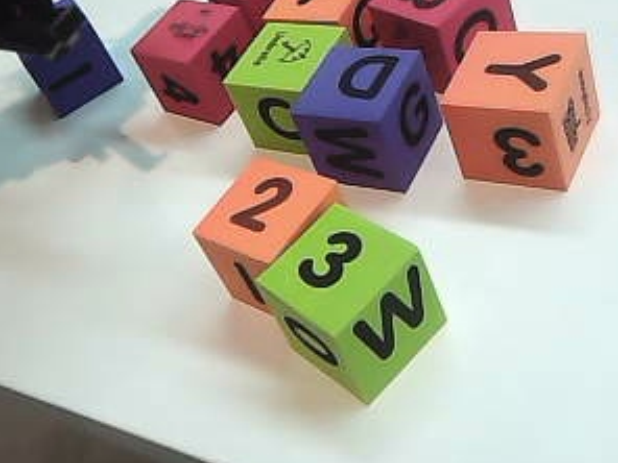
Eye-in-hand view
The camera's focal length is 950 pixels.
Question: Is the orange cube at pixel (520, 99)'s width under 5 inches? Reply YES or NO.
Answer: YES.

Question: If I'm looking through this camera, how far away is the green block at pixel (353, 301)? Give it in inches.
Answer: 14.5 inches.

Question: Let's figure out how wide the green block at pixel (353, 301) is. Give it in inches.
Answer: 2.7 inches.

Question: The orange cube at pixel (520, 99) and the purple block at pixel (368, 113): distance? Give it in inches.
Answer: 2.7 inches.

